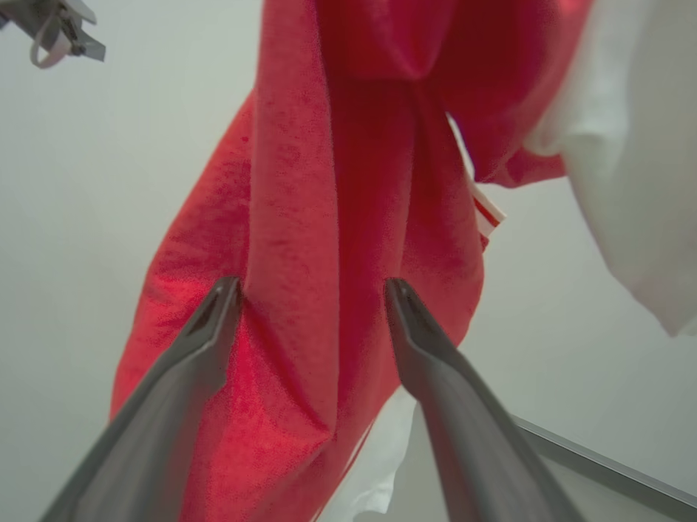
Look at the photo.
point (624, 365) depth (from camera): 51.6 cm
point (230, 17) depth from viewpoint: 46.2 cm
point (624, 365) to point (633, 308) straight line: 8.0 cm
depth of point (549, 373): 57.8 cm
